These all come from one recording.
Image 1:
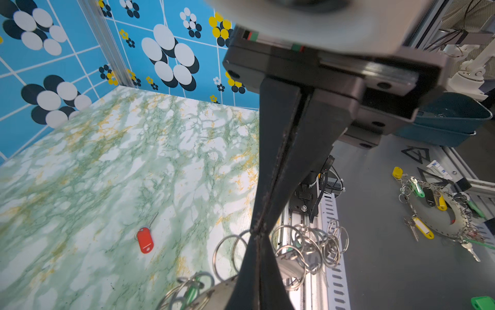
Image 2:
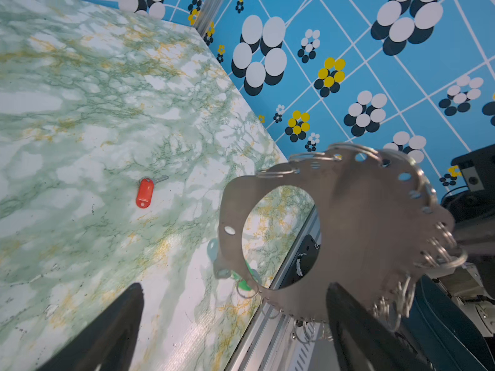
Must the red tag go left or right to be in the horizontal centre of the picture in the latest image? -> right
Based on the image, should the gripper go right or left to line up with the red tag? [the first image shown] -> left
